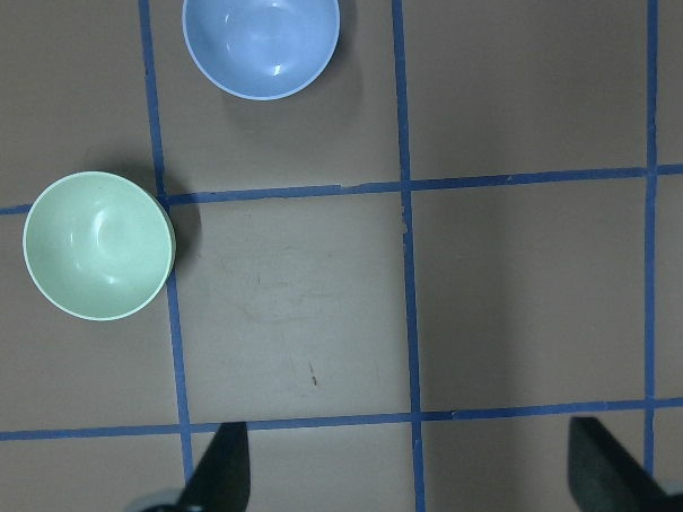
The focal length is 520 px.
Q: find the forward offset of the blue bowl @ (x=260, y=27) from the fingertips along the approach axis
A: Close to 361 millimeters.
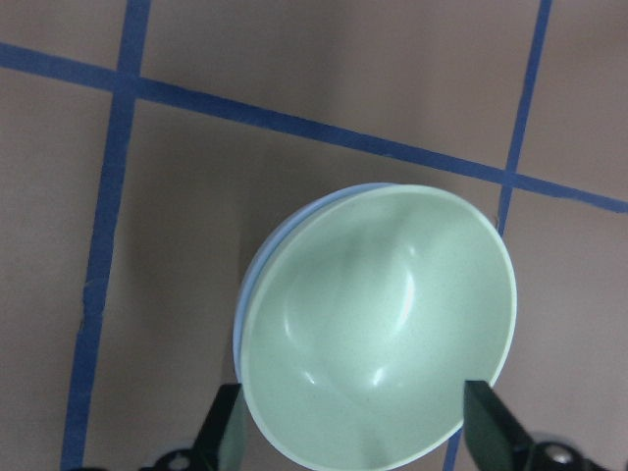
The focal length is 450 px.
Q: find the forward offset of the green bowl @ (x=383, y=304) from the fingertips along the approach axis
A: Close to 115 millimeters.
